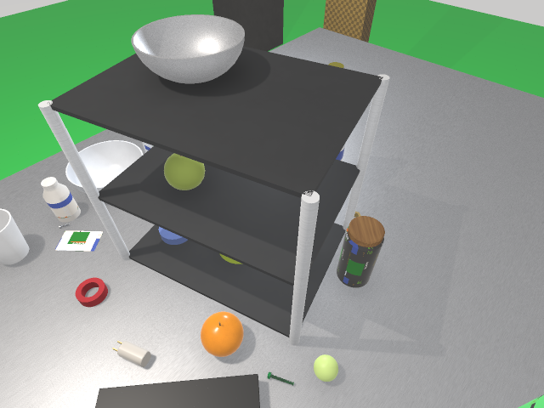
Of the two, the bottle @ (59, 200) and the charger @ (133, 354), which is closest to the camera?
I'd say the charger.
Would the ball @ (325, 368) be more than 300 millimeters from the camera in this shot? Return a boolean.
true
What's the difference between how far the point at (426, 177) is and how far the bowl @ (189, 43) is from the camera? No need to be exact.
Looks like 346 millimeters.
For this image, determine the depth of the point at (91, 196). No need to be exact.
Around 594 millimeters.
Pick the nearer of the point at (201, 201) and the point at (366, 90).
It looks like the point at (366, 90) is nearer.
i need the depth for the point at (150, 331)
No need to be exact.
Looks like 629 millimeters.
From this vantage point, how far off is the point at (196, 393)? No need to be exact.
It's about 529 millimeters away.
